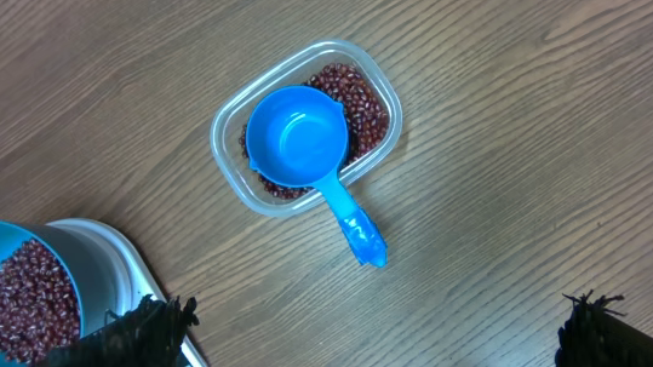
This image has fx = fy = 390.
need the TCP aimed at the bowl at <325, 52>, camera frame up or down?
The gripper should go up.
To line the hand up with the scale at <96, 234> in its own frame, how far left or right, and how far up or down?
Shift 28.4 centimetres to the left and 14.3 centimetres down.
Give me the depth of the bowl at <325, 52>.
About 34.7 centimetres from the camera.
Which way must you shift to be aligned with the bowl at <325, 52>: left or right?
Left, that's it.
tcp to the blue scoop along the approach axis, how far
Approximately 28.8 centimetres.
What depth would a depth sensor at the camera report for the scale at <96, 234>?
Somewhere near 39.2 centimetres.
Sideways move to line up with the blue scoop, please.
About 7.7 centimetres to the left, I think.
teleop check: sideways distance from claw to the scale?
I'd say 28.4 centimetres to the left.
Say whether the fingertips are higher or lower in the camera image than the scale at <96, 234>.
The fingertips are lower in the camera image.
